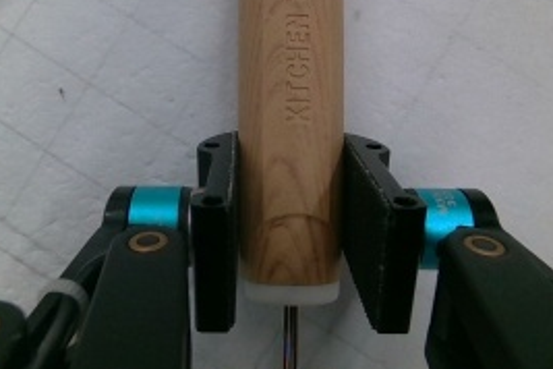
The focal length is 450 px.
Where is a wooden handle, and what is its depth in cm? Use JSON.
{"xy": [290, 108], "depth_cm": 8.5}
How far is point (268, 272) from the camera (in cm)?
8.3
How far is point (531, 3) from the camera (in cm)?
11.1
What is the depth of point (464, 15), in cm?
11.1
